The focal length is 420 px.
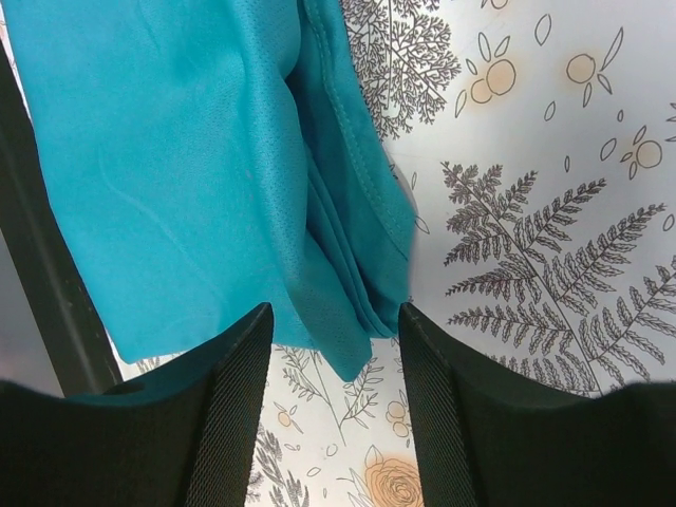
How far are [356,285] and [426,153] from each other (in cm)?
6.1

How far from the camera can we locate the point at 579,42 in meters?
0.128

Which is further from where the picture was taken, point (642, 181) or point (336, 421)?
point (336, 421)

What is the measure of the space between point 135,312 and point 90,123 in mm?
101

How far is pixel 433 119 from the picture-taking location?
157 millimetres

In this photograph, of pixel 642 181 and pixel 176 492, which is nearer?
pixel 176 492

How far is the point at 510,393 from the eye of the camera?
0.071 m

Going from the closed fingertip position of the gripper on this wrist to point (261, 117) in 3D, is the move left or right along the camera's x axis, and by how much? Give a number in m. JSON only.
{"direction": "left", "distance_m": 0.023}

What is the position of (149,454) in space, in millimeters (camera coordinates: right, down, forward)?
(-25, 26, 55)

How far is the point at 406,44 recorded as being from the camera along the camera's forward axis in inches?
6.14

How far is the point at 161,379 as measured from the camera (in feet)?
0.261

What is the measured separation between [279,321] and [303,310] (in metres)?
0.043

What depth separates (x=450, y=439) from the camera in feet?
0.253

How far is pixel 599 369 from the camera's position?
0.148 m

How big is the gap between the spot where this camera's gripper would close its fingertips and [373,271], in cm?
3.5

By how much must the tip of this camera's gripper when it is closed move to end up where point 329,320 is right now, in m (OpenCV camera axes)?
(-0.002, 0.004, 0.007)

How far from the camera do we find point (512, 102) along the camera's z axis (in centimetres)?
14.2

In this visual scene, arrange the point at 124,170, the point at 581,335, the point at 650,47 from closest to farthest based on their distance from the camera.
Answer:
the point at 650,47, the point at 581,335, the point at 124,170

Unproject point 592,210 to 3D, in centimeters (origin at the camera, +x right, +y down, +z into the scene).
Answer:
(8.5, -1.6, 13.7)

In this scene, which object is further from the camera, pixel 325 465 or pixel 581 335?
pixel 325 465

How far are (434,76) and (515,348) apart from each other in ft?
0.356

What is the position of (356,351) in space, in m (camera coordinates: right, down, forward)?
(0.007, 0.037, 0.165)

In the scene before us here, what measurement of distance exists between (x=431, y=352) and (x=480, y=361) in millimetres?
11

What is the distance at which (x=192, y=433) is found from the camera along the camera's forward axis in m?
0.068

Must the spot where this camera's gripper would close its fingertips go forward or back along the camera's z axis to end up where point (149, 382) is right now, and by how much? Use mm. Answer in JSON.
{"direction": "back", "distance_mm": 71}

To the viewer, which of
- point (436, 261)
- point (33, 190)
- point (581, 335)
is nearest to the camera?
point (581, 335)

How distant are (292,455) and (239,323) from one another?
161mm
